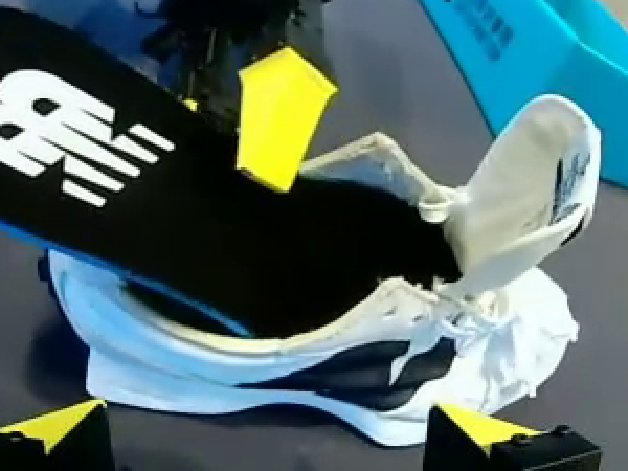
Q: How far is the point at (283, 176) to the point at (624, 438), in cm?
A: 35.2 cm.
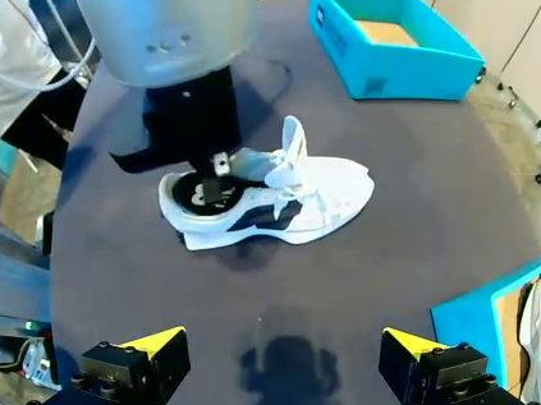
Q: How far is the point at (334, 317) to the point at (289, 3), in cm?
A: 91.4 cm.
